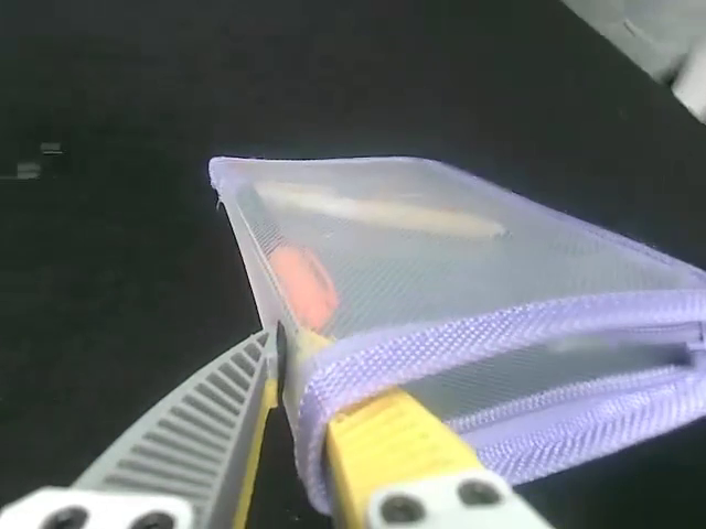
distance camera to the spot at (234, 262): 284 mm.
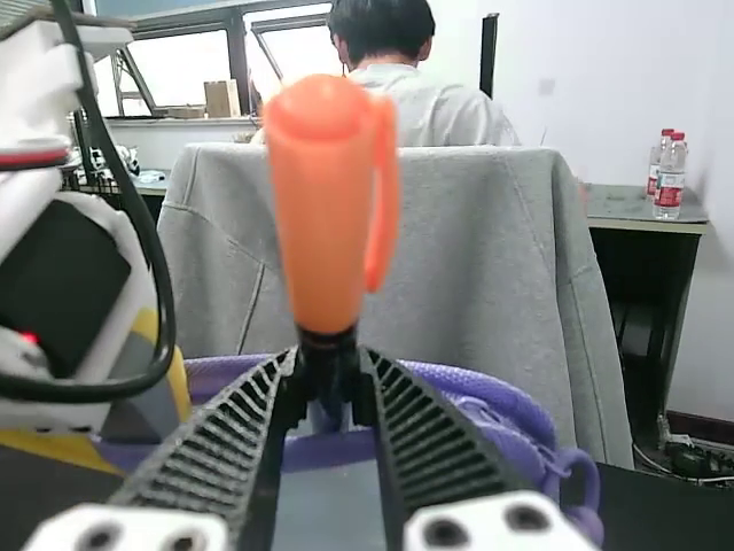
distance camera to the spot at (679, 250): 1510 mm.
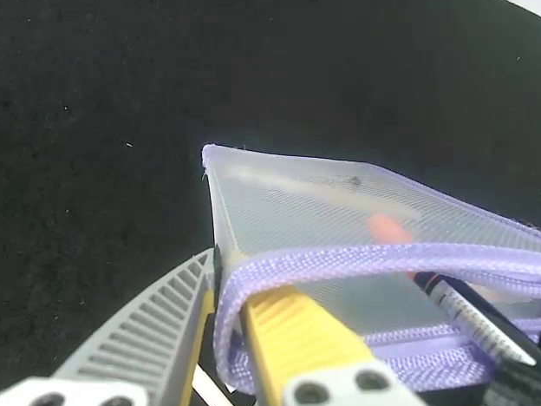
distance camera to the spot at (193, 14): 292 mm.
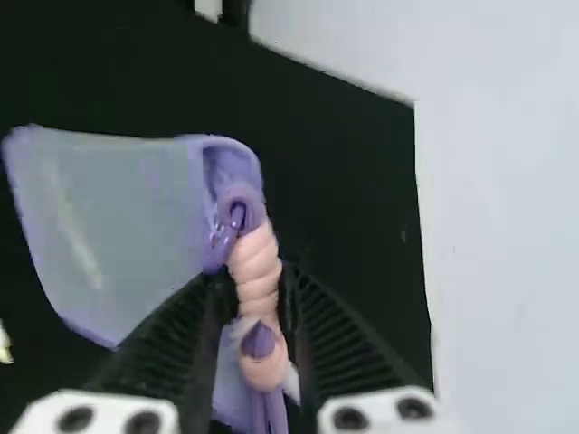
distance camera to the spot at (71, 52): 348 mm.
